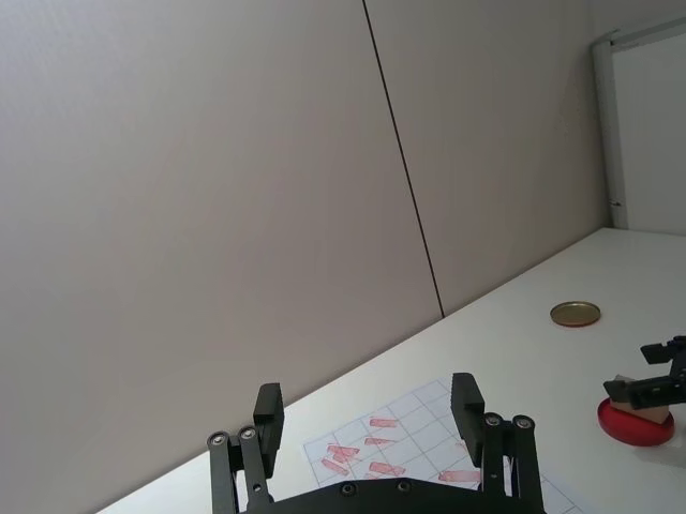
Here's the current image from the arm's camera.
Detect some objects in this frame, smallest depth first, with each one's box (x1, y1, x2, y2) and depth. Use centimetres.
1. red round lid: [597, 398, 674, 447]; 39.8 cm
2. white grid paper: [303, 378, 584, 514]; 47.1 cm
3. gold jar lid: [550, 301, 601, 328]; 60.2 cm

